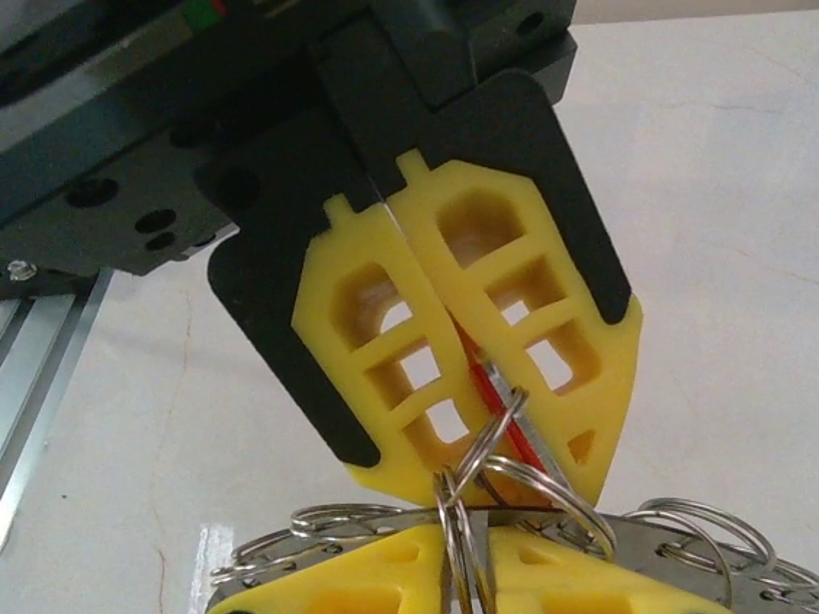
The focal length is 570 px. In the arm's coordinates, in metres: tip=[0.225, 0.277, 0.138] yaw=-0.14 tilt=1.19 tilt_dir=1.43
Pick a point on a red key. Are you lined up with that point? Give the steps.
Red key: at (484, 385)
Spot straight below the gripper: (470, 552)
Gap right in the picture ~ 0.002 m
Gap up in the picture ~ 0.015 m
Picture right, in the arm's axes = (cos(yaw), sin(yaw)) = (cos(-0.14), sin(-0.14)) = (0.990, -0.140)
Picture up, in the arm's axes = (-sin(yaw), cos(yaw)) = (0.140, 0.990)
Move = gap right * picture right + gap up * picture up = 0.002 * (0.990, -0.140) + 0.015 * (0.140, 0.990) = (0.004, 0.015) m
Goal = tip + move = (0.225, 0.277) + (0.004, 0.015) = (0.229, 0.292) m
Length of the move = sqrt(0.004**2 + 0.015**2) = 0.016 m
Lined up (within 0.02 m)? 0.016 < 0.02, so yes
